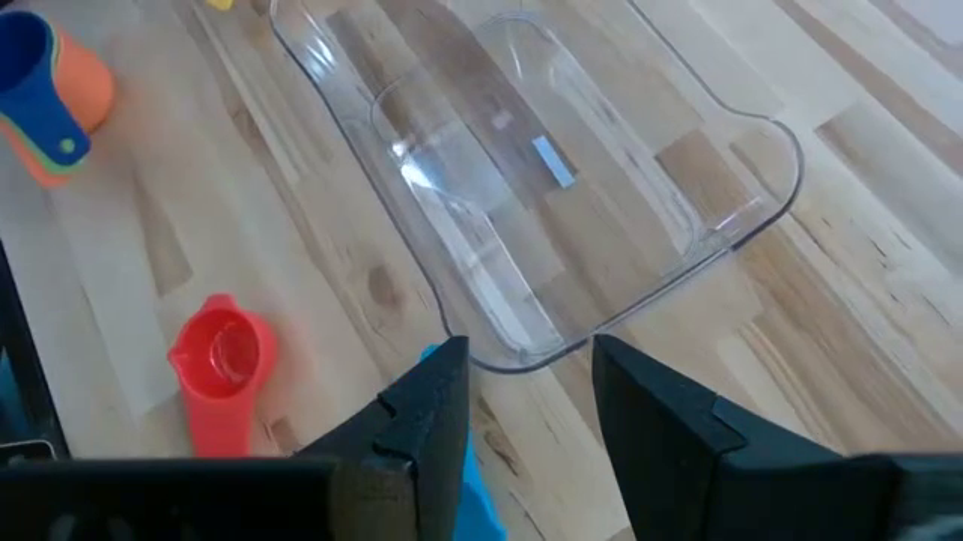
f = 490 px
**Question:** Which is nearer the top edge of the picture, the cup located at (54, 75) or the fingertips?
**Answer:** The cup located at (54, 75)

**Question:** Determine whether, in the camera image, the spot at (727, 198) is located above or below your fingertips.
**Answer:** Above

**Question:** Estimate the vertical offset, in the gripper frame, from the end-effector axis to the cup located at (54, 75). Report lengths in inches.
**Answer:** Up: 2.6 inches

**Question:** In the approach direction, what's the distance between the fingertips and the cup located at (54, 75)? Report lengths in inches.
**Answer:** 11.0 inches

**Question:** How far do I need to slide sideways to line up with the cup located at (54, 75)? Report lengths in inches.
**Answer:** Left: 12.8 inches

